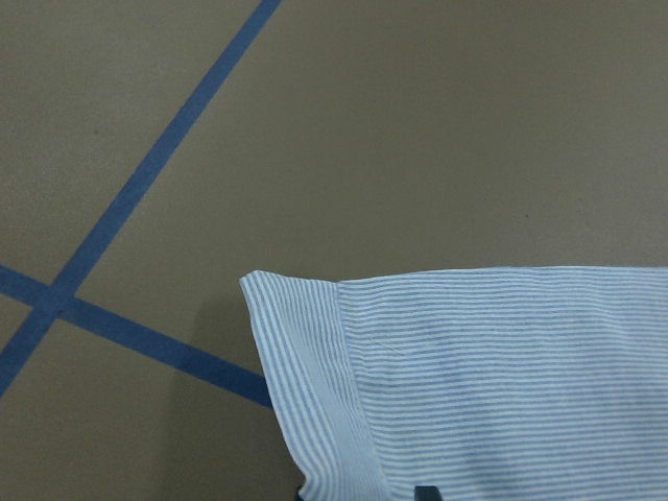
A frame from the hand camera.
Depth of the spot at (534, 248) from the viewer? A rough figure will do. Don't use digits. two hundred thirty-nine millimetres
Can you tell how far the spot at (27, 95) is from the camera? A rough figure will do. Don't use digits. two hundred twenty-nine millimetres
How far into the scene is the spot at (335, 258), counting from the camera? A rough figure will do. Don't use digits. two hundred eighteen millimetres
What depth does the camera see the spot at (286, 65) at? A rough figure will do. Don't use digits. two hundred sixty-seven millimetres
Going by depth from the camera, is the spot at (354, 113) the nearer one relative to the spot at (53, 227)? nope
